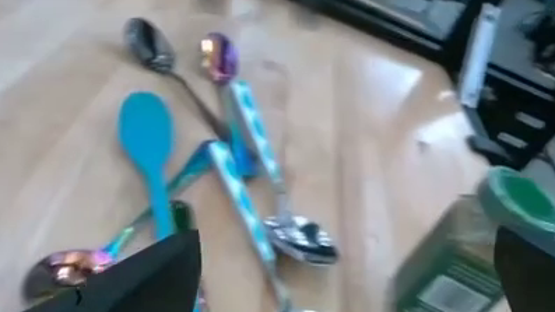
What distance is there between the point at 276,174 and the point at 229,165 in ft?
0.112

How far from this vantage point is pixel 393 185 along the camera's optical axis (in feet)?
1.245

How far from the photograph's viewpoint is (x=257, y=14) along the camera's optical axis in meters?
0.553

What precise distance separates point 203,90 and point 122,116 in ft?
0.317

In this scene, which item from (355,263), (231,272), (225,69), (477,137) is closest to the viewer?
(231,272)

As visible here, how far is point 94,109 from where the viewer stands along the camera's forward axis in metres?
0.317

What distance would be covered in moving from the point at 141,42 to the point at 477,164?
34.8 centimetres

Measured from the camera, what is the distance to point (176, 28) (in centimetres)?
44.9

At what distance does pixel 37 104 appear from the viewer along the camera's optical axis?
0.301 metres

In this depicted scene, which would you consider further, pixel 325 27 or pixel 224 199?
pixel 325 27

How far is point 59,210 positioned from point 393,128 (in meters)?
0.322

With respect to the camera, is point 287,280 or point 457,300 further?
point 287,280

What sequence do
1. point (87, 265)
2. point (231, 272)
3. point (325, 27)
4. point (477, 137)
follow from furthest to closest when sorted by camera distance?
point (325, 27) → point (477, 137) → point (231, 272) → point (87, 265)

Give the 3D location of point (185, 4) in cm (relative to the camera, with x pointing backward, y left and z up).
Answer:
(-49.7, 9.9, 16.3)

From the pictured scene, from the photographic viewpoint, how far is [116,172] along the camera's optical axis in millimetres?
280

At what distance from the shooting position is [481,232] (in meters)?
0.215

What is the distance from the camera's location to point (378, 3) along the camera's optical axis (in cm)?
71.2

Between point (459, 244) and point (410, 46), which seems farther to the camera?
point (410, 46)

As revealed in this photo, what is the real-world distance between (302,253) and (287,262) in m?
0.025

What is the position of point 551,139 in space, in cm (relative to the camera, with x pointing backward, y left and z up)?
(-70.8, -44.5, 2.7)

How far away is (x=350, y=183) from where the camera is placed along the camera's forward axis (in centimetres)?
35.8

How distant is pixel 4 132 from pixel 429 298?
0.857ft

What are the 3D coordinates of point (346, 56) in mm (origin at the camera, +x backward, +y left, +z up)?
(-556, -85, 122)
